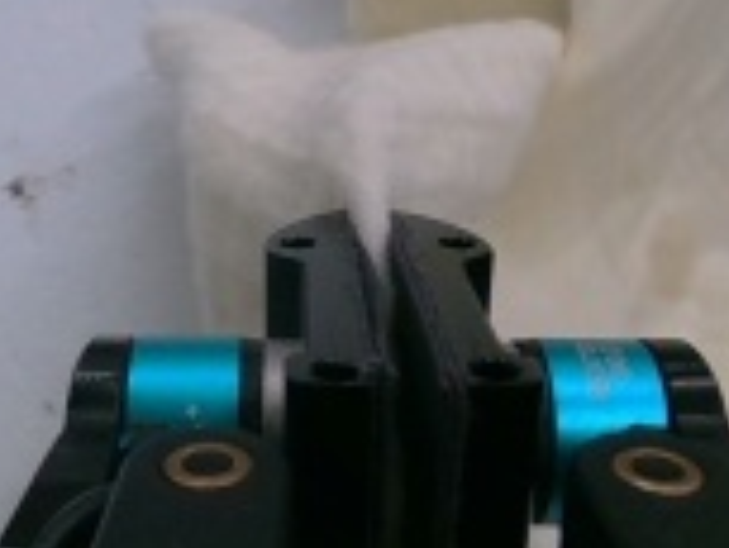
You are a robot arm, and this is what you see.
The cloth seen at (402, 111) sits 15.0 cm from the camera.
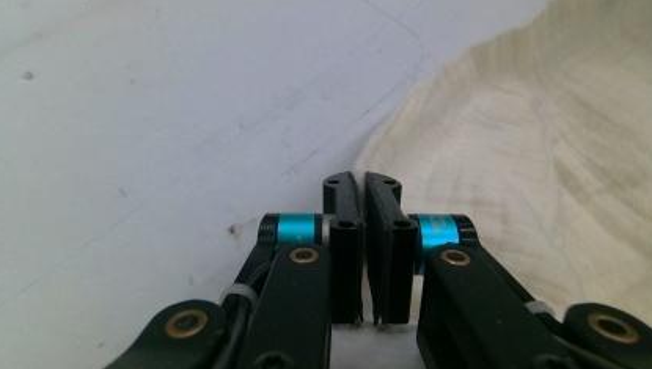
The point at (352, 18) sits 22.4 cm from the camera.
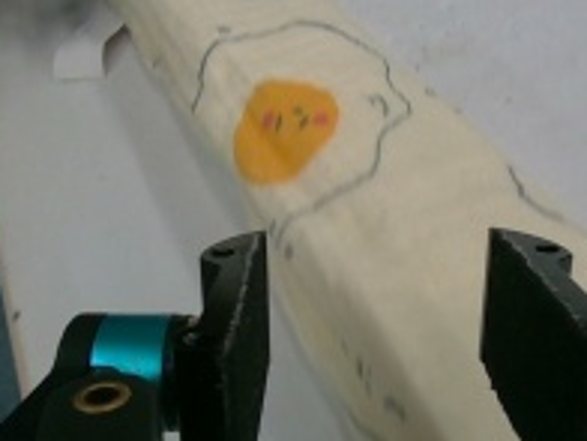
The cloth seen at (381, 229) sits 18.8 cm from the camera.
